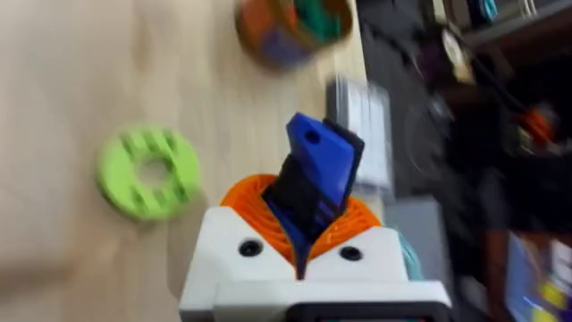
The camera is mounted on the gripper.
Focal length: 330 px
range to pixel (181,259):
0.326 m
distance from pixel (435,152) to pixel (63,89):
2.766 m
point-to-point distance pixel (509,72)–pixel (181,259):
3.492 m
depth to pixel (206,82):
0.387 m
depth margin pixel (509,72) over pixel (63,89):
2.682 m
